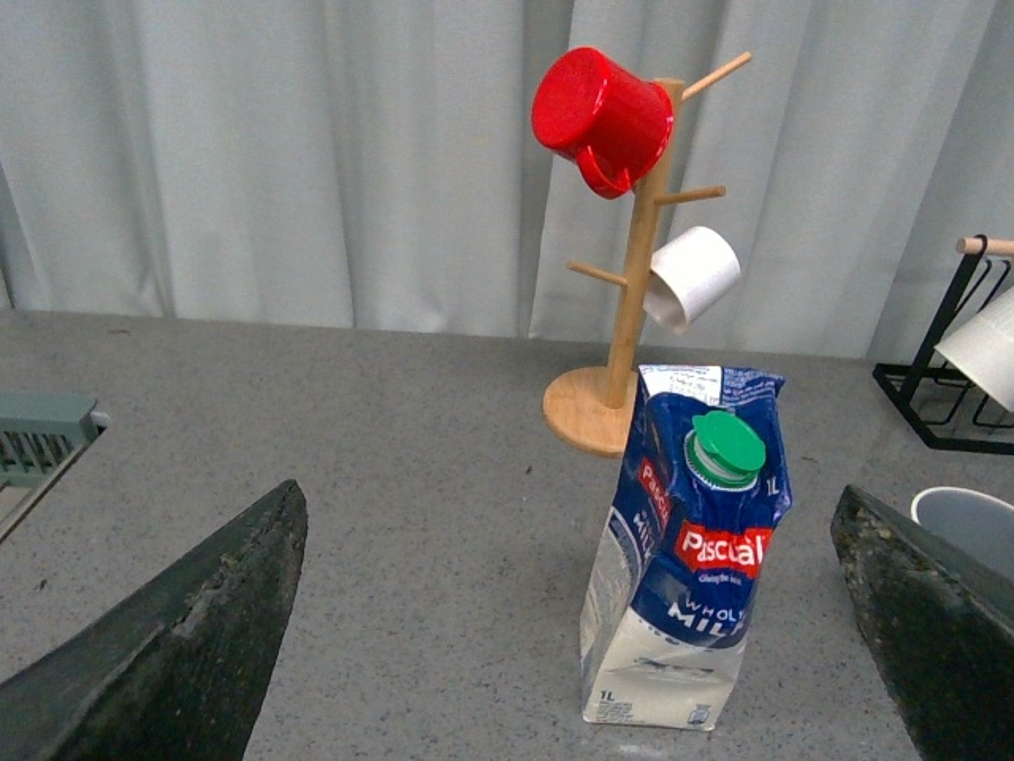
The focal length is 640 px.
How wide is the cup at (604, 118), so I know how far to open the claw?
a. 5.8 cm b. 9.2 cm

b. 9.2 cm

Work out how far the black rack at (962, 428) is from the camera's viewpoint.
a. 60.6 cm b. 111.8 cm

a. 60.6 cm

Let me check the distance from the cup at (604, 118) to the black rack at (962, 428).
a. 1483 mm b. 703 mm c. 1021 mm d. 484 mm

d. 484 mm

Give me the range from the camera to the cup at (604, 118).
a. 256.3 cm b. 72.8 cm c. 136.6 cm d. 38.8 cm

d. 38.8 cm

